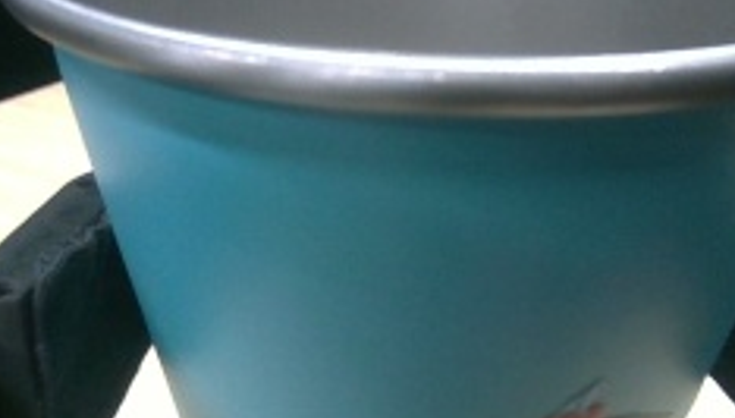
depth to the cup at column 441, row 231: 0.05 meters.
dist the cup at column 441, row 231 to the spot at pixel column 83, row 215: 0.05 meters.
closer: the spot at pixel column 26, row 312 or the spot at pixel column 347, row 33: The spot at pixel column 26, row 312.
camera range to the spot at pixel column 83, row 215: 0.08 meters.
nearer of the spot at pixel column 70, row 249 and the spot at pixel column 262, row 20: The spot at pixel column 70, row 249.
